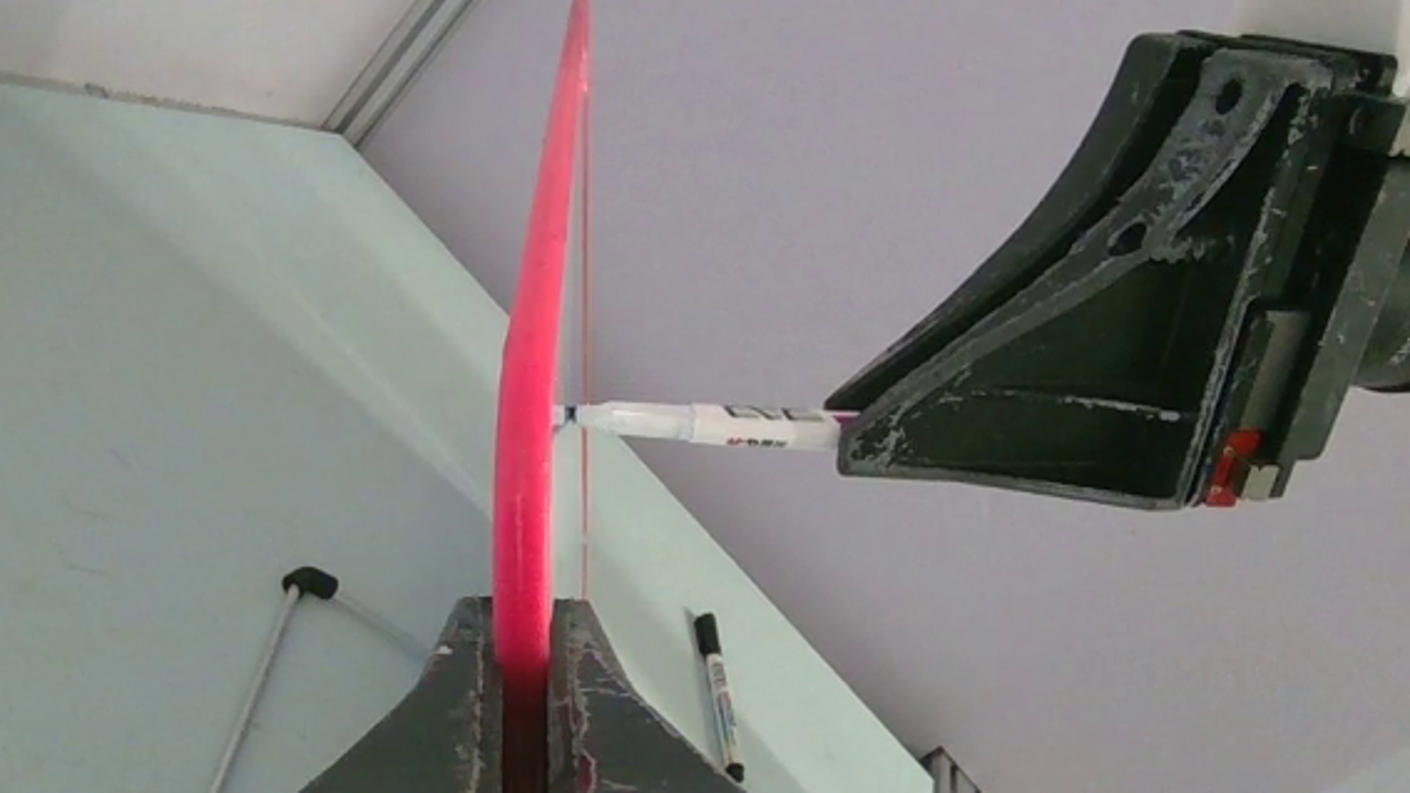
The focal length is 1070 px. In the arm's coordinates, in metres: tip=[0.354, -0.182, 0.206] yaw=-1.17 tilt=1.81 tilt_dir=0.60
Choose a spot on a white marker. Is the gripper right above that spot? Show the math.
White marker: at (682, 423)
Spot straight below the gripper: below the picture
Error right in the picture ≈ 0.049 m
Error up in the picture ≈ 0.121 m
Picture right, in the arm's axes = (cos(yaw), sin(yaw)) = (cos(-1.17), sin(-1.17)) = (0.390, -0.921)
Picture up, in the arm's axes = (-sin(yaw), cos(yaw)) = (0.921, 0.390)
Move = error right × picture right + error up × picture up = 0.049 × (0.390, -0.921) + 0.121 × (0.921, 0.390) = (0.131, 0.002) m
Goal = tip + move = (0.354, -0.182) + (0.131, 0.002) = (0.485, -0.180) m
Length of the move = √(0.131² + 0.002²) = 0.131 m
Lined up (within 0.02 m)? 0.131 ≥ 0.02, so no
